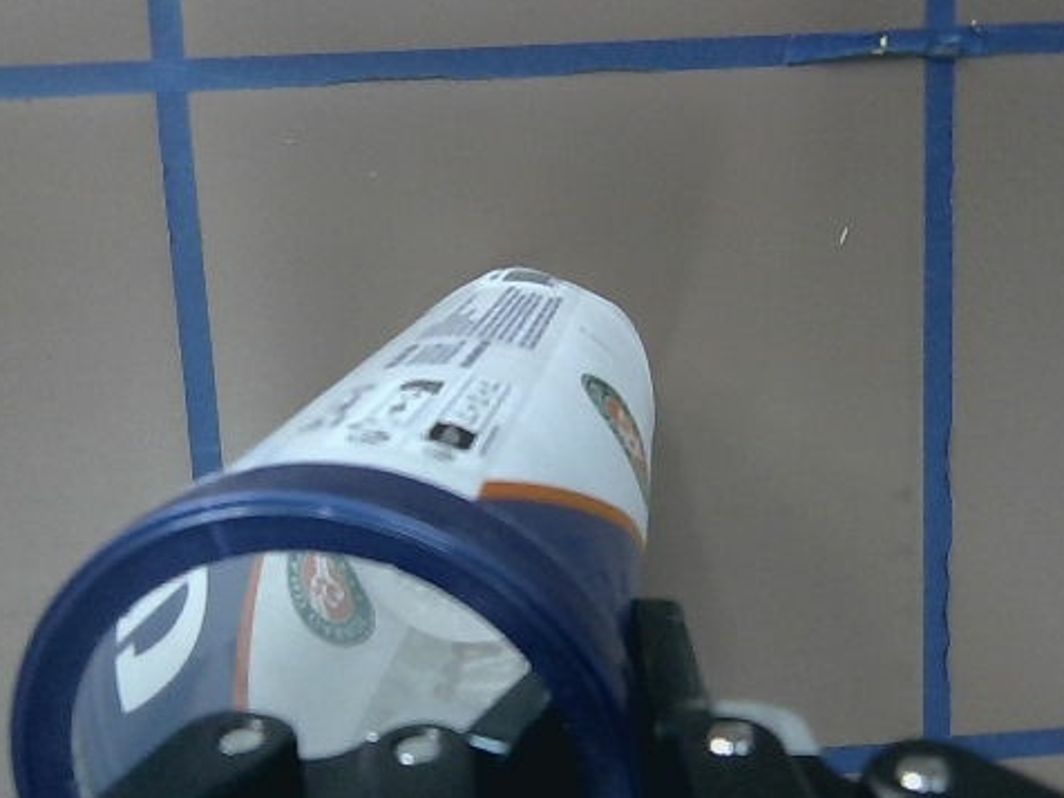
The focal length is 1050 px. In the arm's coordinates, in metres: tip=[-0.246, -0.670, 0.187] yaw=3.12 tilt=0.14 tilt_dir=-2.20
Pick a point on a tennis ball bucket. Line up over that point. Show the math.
Tennis ball bucket: pixel (477, 439)
Where the gripper would land: (616, 663)
Gap right in the image: about -0.021 m
Gap up in the image: about 0.036 m
Image right, in the arm's axes = (cos(yaw), sin(yaw)) = (cos(3.12), sin(3.12)) = (-1.000, 0.022)
Image up, in the arm's axes = (-sin(yaw), cos(yaw)) = (-0.022, -1.000)
Move = gap right * image right + gap up * image up = -0.021 * (-1.000, 0.022) + 0.036 * (-0.022, -1.000) = (0.020, -0.036) m
Goal = tip + move = (-0.246, -0.670) + (0.020, -0.036) = (-0.226, -0.706) m
Length of the move = sqrt(0.020^2 + (-0.036)^2) = 0.041 m
Lined up before the move (within 0.02 m)? 0.041 >= 0.02, so no
